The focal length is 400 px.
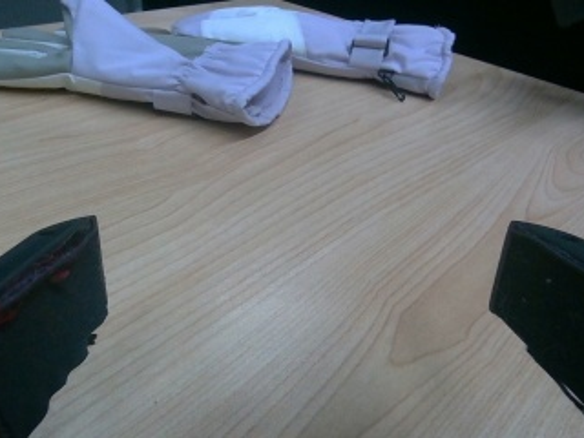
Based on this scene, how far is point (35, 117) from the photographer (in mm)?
250

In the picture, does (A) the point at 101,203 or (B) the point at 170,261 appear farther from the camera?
(A) the point at 101,203

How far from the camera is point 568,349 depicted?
0.241 feet

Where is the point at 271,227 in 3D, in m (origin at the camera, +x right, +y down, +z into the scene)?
(-0.011, 0.004, 0.193)

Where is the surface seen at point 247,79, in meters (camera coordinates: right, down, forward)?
(-0.029, -0.089, 0.251)

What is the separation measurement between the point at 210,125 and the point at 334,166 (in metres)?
0.090

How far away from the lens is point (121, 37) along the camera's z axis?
268 millimetres

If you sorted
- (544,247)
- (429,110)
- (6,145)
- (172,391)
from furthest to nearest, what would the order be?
(429,110) → (6,145) → (172,391) → (544,247)

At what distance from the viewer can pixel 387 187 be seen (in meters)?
0.231

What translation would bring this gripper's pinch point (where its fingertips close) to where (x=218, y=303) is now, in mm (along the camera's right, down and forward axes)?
(-30, 26, 40)

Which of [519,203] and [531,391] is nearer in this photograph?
[531,391]

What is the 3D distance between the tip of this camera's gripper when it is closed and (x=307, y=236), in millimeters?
77

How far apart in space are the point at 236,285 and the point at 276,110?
0.494 feet

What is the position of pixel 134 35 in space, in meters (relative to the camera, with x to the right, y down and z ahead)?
(-0.112, -0.130, 0.271)

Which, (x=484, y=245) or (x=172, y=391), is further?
(x=484, y=245)

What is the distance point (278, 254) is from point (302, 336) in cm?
4.3

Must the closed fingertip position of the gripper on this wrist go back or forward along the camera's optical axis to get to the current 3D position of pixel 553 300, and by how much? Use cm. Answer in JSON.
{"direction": "back", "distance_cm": 3.8}

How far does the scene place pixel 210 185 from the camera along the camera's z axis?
0.700 feet

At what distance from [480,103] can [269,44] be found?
18.4 centimetres

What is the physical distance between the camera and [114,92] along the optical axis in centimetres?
26.1

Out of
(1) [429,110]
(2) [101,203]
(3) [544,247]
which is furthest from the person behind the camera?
(1) [429,110]

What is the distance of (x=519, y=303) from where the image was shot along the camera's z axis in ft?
0.274

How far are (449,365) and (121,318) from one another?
12.1 centimetres

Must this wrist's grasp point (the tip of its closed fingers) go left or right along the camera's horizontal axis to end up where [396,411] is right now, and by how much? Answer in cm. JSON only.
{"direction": "right", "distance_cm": 3.3}

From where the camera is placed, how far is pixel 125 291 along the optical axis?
0.502ft

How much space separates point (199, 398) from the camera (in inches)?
4.90

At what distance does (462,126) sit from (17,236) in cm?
29.3
